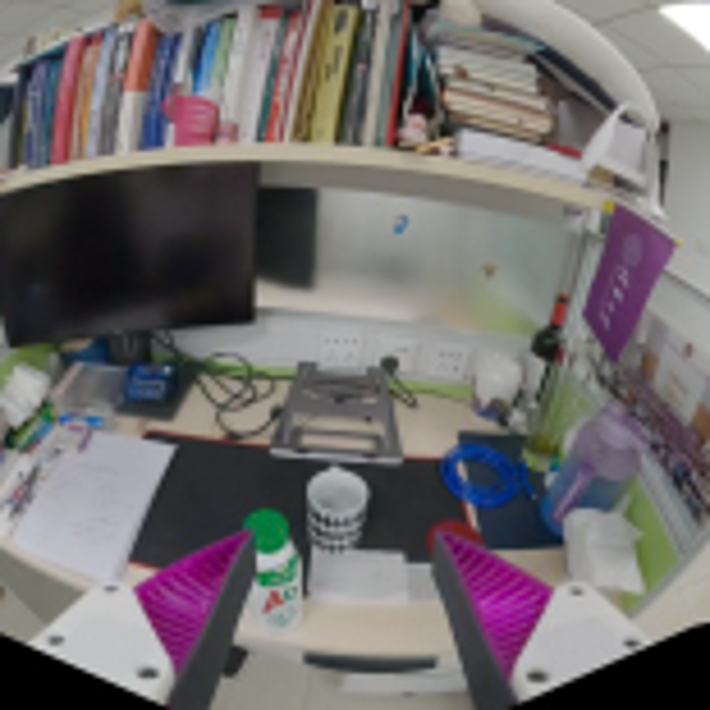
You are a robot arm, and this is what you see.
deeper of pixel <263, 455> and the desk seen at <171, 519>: pixel <263, 455>
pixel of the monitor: <121, 254>
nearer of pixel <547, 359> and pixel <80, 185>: pixel <80, 185>
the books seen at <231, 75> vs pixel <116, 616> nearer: pixel <116, 616>
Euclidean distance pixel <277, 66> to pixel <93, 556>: 745 mm
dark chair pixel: no dark chair visible
